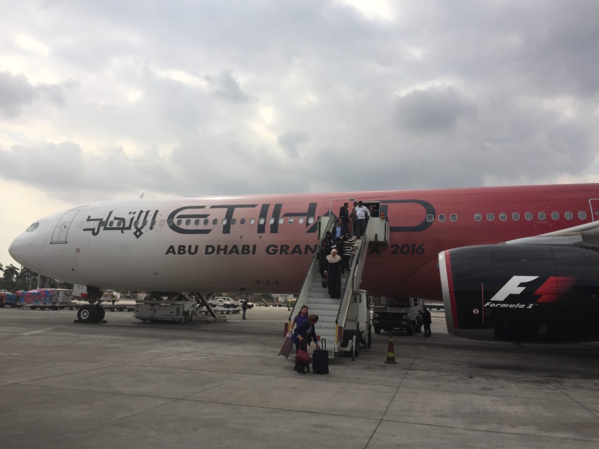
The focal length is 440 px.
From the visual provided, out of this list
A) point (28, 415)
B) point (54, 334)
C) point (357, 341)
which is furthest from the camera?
point (54, 334)

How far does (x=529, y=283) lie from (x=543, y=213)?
473 centimetres

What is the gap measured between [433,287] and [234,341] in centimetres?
616

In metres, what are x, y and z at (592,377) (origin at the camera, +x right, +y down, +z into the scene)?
(5.67, 2.96, 8.60)

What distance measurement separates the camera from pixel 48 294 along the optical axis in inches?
1362

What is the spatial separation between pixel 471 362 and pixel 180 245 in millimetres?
10278

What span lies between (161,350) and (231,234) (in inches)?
215

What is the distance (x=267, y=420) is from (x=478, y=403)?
3032 mm

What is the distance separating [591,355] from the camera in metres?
12.1

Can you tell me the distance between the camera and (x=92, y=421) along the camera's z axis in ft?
15.8

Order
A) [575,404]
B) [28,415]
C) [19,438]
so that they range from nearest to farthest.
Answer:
[19,438] → [28,415] → [575,404]

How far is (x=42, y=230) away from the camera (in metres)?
18.1

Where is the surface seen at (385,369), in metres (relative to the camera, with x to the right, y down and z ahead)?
(1.70, 2.86, 8.73)

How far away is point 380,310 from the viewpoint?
17.8 m

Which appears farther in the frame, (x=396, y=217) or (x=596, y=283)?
(x=396, y=217)

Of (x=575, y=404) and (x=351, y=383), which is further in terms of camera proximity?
(x=351, y=383)

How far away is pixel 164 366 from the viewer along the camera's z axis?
27.2 feet

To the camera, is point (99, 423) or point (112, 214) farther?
point (112, 214)

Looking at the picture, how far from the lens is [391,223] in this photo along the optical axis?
1366cm

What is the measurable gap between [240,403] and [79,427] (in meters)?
1.91

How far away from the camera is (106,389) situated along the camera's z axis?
6.36 meters

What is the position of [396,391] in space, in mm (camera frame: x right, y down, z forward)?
(1470, 2529, 6703)

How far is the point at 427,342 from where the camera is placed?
48.8 feet
